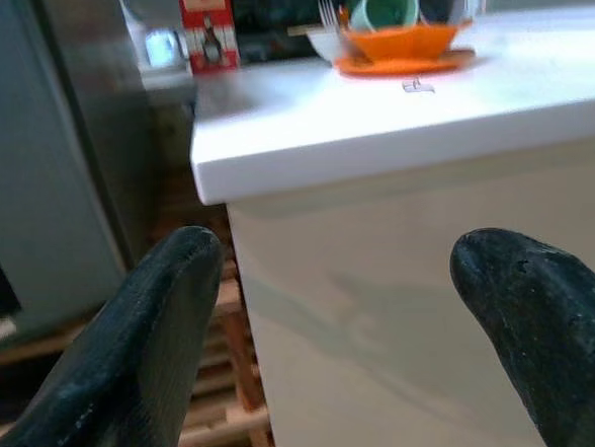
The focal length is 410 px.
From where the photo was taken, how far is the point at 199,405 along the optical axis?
21.15 inches

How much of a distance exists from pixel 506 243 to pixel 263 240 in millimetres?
276

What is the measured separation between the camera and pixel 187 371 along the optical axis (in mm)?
83

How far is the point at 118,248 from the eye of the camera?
1.307 feet

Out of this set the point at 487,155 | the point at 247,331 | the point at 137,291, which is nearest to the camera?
the point at 137,291

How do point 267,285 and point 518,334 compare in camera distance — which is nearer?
point 518,334

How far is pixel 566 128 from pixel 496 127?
2.62 inches

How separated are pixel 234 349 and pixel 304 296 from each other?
123mm

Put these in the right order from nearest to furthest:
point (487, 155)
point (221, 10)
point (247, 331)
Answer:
point (487, 155) → point (247, 331) → point (221, 10)

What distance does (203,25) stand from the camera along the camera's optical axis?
83.7cm

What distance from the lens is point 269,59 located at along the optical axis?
2.953 feet

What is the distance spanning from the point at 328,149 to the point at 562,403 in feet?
0.86

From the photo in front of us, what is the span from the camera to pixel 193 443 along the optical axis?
19.92 inches

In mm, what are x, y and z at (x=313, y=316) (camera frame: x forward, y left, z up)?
(401, -15, -90)

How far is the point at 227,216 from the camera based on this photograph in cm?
33.4

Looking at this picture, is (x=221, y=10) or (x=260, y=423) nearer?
(x=260, y=423)

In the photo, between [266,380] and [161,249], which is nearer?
[161,249]

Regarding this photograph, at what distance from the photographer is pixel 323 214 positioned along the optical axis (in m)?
0.34

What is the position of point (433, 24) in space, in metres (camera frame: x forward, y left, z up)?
(0.570, -0.193, 0.282)

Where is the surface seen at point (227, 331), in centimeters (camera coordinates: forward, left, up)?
(44.1, 7.5, -11.5)

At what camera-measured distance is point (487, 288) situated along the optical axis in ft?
0.28

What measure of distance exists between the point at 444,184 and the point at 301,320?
7.25 inches

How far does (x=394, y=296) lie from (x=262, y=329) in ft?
0.43
